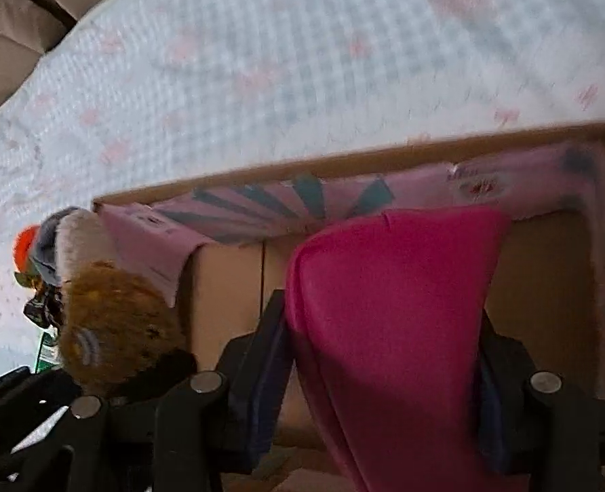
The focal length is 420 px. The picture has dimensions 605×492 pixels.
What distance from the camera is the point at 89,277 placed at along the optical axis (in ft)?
0.546

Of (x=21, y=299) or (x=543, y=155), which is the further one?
(x=21, y=299)

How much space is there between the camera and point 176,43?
15.98 inches

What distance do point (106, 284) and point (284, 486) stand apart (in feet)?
0.425

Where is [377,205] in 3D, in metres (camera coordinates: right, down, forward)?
(0.035, -0.019, 0.195)

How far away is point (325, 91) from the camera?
30.8 centimetres

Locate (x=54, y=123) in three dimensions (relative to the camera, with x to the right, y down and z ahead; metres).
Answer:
(-0.399, -0.175, 0.553)

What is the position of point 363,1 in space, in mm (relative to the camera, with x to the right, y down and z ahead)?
(45, -204, 304)

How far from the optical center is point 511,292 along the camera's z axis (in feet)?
0.672

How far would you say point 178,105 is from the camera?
1.281 ft

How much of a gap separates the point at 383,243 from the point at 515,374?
44 millimetres

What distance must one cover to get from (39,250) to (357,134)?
330 millimetres

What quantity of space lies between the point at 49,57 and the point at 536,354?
0.773m

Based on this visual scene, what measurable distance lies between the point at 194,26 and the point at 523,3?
1.079ft

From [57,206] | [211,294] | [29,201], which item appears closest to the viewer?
[211,294]

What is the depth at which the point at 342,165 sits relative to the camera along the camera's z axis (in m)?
0.172

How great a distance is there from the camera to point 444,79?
255mm

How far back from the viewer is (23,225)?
0.557 meters

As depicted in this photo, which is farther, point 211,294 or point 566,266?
point 211,294

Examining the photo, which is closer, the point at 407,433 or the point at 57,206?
the point at 407,433

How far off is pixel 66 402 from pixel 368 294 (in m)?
0.153

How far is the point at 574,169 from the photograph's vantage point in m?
0.145

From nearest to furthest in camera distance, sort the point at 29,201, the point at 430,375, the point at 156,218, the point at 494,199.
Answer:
the point at 430,375
the point at 494,199
the point at 156,218
the point at 29,201
